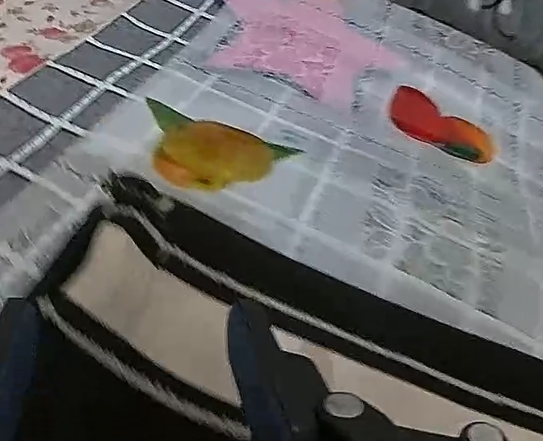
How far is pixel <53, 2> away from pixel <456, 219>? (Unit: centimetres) About 30.4cm apart.
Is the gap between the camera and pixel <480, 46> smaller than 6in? no
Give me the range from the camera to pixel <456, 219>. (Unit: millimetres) Looks like 254mm.
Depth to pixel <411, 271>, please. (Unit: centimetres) Around 21.8cm.
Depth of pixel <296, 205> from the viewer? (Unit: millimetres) Looks like 226mm.
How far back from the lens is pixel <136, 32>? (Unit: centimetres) The depth is 29.5cm.
